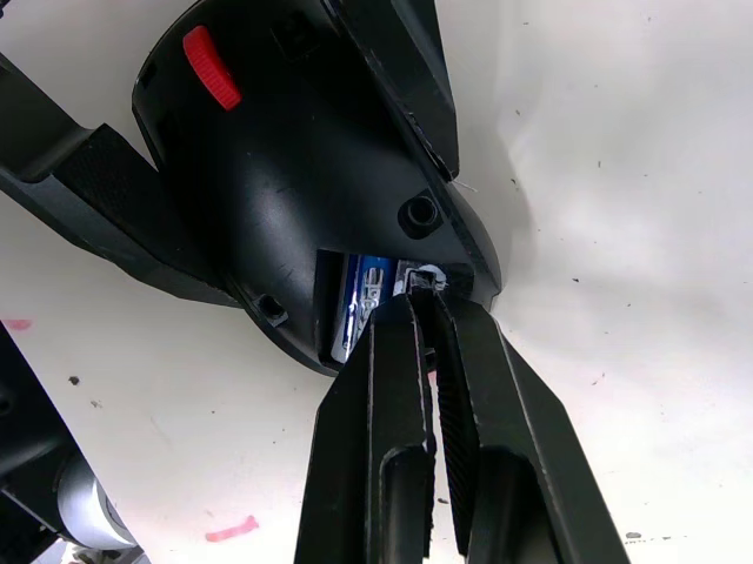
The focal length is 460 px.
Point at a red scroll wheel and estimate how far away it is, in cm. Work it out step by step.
Pixel: (213, 67)
Edges: (190, 31), (231, 108)
Apparent size = √((231 − 190)² + (108 − 31)²) = 87 px
True size ≈ 1.8 cm
Depth = focal length × true size ÷ apparent size = 460 × 1.8 ÷ 87 = 9.5 cm
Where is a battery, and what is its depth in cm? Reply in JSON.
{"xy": [359, 299], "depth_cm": 11.2}
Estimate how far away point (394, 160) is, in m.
0.095
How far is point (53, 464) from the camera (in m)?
0.293
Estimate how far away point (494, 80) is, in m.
0.112
